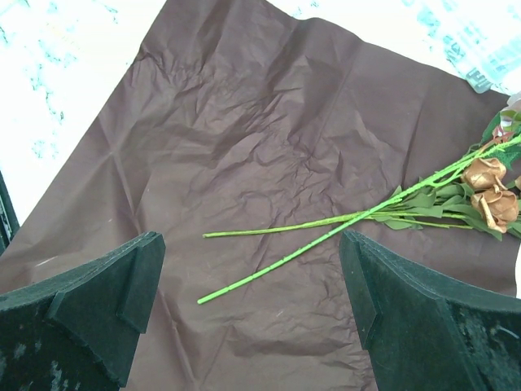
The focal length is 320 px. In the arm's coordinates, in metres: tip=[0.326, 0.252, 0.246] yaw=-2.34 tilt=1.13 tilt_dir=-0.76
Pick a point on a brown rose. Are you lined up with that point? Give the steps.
Brown rose: pixel (485, 173)
Where the gripper would land if it went straight down: (265, 265)
Offset right in the image ≈ 0.241 m
Offset up in the image ≈ 0.092 m
Image right, in the arm's axes = (cos(yaw), sin(yaw)) = (cos(-2.34), sin(-2.34)) = (-0.696, -0.718)
Image up, in the arm's axes = (-sin(yaw), cos(yaw)) = (0.718, -0.696)
Move = offset right × image right + offset up × image up = 0.241 × (-0.696, -0.718) + 0.092 × (0.718, -0.696) = (-0.102, -0.237) m
New position = tip + move = (0.326, 0.252) + (-0.102, -0.237) = (0.224, 0.015) m
Length of the move = √((-0.102)² + (-0.237)²) = 0.258 m
Lined up (within 0.02 m)? 0.258 ≥ 0.02, so no
